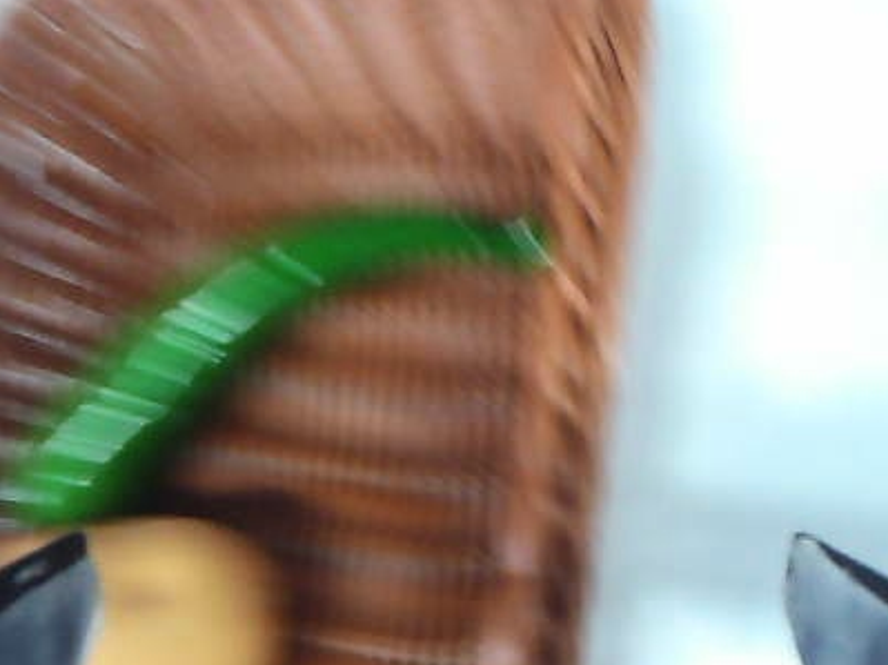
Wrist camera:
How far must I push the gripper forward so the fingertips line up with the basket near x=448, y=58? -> ~15.8 cm
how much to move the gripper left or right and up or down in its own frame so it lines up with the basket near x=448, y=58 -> right by 0.2 cm, then up by 5.3 cm
